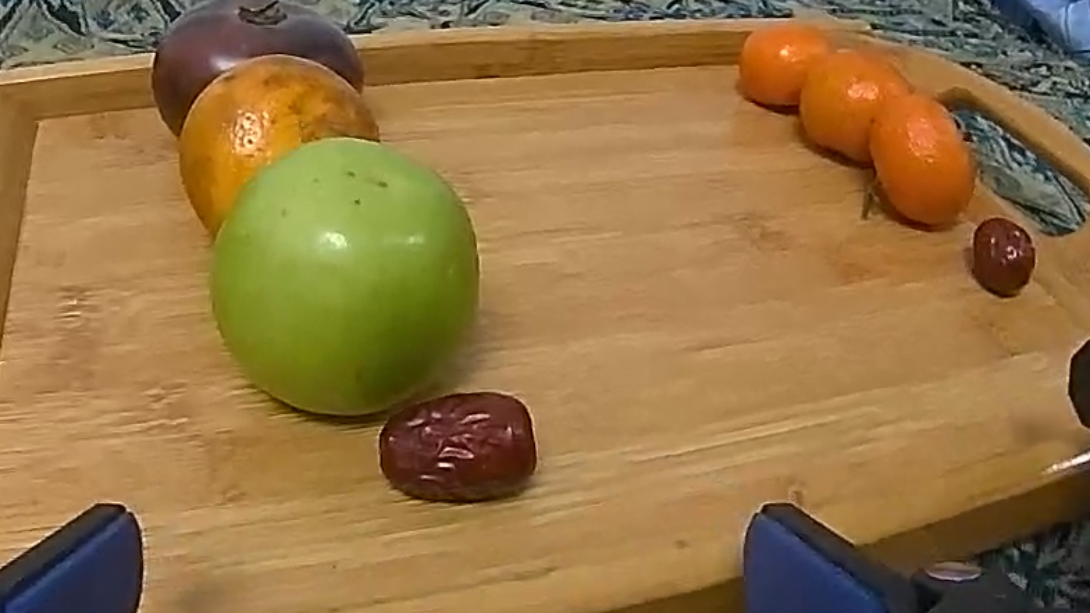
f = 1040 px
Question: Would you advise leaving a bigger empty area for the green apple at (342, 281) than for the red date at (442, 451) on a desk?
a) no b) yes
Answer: b)

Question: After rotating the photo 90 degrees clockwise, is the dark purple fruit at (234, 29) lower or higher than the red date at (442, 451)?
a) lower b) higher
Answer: b)

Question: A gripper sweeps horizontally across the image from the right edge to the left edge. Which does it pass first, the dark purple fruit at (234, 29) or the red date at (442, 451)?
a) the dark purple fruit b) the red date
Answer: b)

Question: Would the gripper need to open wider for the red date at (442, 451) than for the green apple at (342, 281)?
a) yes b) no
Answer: b)

